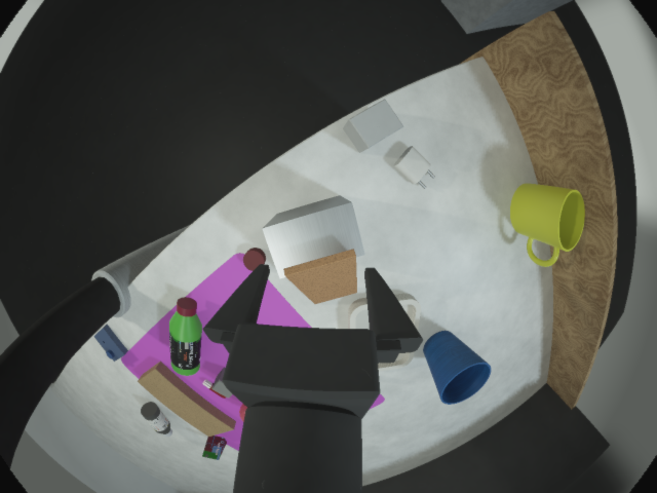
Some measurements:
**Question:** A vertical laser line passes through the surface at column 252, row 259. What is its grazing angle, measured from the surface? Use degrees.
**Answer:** Approx. 90 degrees

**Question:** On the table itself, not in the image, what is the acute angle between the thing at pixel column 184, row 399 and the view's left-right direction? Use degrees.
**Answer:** Approx. 55 degrees

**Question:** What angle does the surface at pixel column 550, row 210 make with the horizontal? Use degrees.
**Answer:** Approx. 90 degrees

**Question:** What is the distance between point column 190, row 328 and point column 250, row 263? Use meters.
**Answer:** Approx. 0.13 meters

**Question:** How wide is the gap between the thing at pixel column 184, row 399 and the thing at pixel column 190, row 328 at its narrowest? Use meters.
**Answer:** Approx. 0.07 meters

